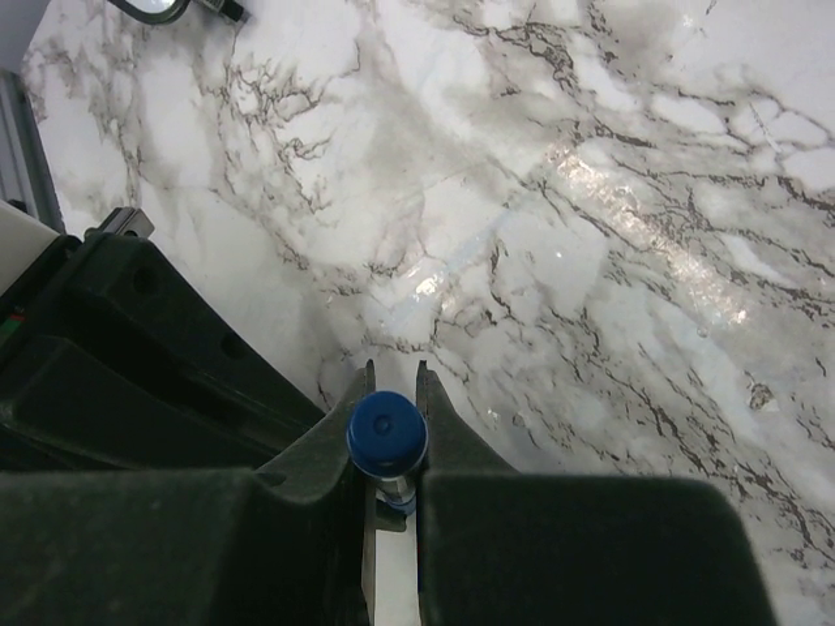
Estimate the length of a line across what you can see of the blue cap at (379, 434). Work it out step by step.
Real size ≈ 1.3 cm
Opposite edges: (347, 434), (427, 434)
Apparent size = 427 - 347 = 80 px
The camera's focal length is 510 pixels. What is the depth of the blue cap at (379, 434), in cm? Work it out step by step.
Depth = focal length × real size / apparent size = 510 × 1.3 / 80 = 8.3 cm
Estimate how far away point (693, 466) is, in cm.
14.3
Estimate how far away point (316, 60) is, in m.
0.255
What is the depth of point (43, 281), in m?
0.135
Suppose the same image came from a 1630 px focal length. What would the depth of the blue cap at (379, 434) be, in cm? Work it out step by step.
Depth = focal length × real size / apparent size = 1630 × 1.3 / 80 = 26.5 cm
